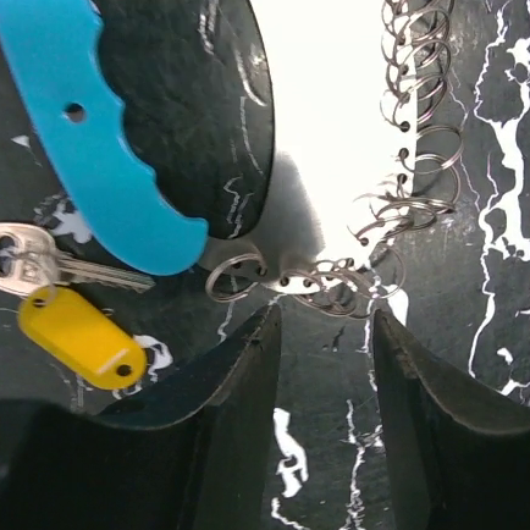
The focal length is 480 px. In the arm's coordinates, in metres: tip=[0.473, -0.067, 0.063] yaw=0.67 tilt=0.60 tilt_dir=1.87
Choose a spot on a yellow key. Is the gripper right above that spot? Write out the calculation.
Yellow key: at (56, 318)
Spot straight below the gripper: (302, 277)
Error right in the picture ~ -0.088 m
Error up in the picture ~ -0.007 m
Picture right, in the arm's axes = (cos(yaw), sin(yaw)) = (cos(0.67), sin(0.67)) = (0.784, 0.621)
Picture up, in the arm's axes = (-sin(yaw), cos(yaw)) = (-0.621, 0.784)
Move = error right * picture right + error up * picture up = -0.088 * (0.784, 0.621) + (-0.007) * (-0.621, 0.784) = (-0.065, -0.060) m
New position = tip + move = (0.473, -0.067) + (-0.065, -0.060) = (0.408, -0.127) m
Distance to move = sqrt((-0.065)**2 + (-0.060)**2) = 0.088 m
Lined up (within 0.02 m)? 0.088 >= 0.02, so no
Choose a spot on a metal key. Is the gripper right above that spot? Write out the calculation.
Metal key: at (38, 264)
Spot straight below the gripper: (302, 277)
Error right in the picture ~ -0.091 m
Error up in the picture ~ 0.012 m
Picture right, in the arm's axes = (cos(yaw), sin(yaw)) = (cos(0.67), sin(0.67)) = (0.784, 0.621)
Picture up, in the arm's axes = (-sin(yaw), cos(yaw)) = (-0.621, 0.784)
Move = error right * picture right + error up * picture up = -0.091 * (0.784, 0.621) + 0.012 * (-0.621, 0.784) = (-0.079, -0.047) m
New position = tip + move = (0.473, -0.067) + (-0.079, -0.047) = (0.394, -0.114) m
Distance to move = sqrt((-0.079)**2 + (-0.047)**2) = 0.092 m
Lined up (within 0.02 m)? 0.092 >= 0.02, so no
